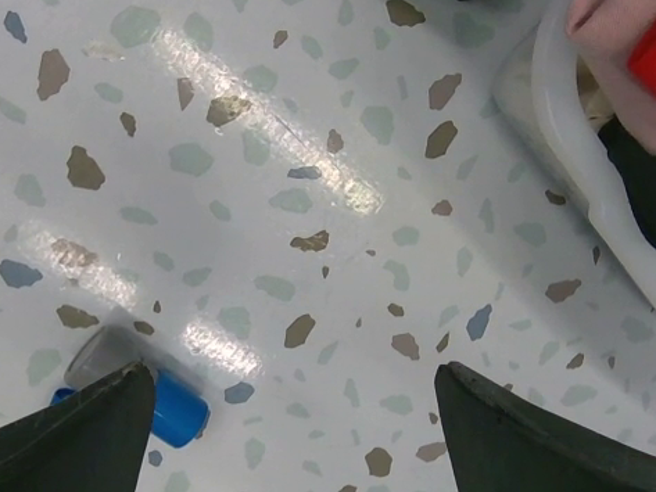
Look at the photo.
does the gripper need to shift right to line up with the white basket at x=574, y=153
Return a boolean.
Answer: true
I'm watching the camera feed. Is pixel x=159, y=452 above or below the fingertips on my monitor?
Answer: below
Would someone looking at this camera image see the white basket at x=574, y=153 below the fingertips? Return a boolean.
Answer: false
